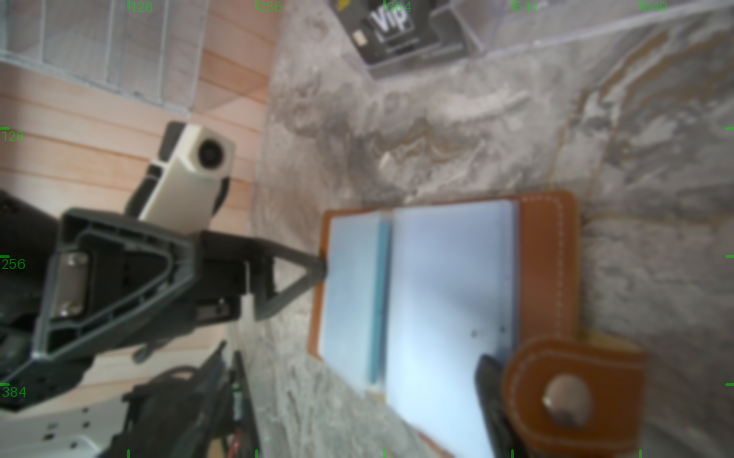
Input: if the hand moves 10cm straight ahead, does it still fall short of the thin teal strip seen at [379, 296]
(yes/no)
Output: No.
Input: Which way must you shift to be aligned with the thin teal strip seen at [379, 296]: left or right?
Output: Right.
